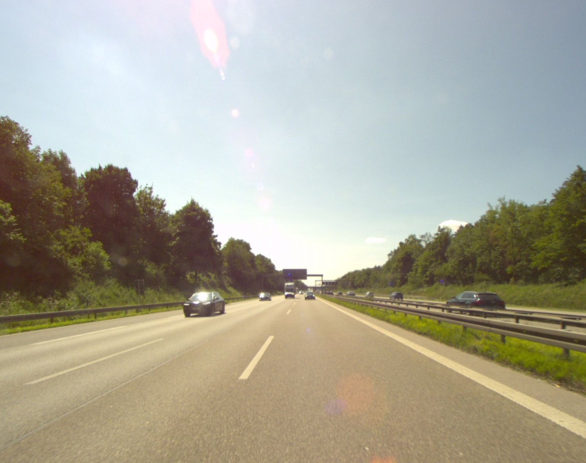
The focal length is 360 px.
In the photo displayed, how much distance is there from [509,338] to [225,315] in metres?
19.5

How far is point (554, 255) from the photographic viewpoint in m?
44.3

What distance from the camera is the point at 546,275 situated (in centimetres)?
4567

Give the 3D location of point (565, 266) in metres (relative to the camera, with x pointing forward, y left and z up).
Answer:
(44.04, -34.08, -4.56)

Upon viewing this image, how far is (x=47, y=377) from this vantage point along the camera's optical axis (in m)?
6.99

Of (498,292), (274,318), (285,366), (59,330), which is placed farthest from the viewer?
(498,292)

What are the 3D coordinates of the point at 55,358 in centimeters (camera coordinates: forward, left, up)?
(919, 639, -343)

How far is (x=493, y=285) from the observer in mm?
55311

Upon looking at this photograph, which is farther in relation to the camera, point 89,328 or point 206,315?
point 206,315

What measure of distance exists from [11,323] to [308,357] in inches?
594

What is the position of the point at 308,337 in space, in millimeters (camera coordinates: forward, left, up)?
(11990, -552, -3711)

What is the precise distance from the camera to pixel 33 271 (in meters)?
25.5

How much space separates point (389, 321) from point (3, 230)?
24.3 metres

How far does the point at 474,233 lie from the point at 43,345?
71979 mm

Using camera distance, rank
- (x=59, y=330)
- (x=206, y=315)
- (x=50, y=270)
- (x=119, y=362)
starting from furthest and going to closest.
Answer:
(x=50, y=270), (x=206, y=315), (x=59, y=330), (x=119, y=362)

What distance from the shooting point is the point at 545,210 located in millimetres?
50706

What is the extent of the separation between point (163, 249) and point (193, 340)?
161ft

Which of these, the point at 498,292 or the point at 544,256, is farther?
the point at 498,292

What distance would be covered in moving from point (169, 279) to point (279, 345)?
1779 inches

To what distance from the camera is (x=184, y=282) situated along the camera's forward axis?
185ft

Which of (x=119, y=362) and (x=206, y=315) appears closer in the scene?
(x=119, y=362)

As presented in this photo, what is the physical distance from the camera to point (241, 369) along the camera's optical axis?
7.25 meters

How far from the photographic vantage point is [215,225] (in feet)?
203
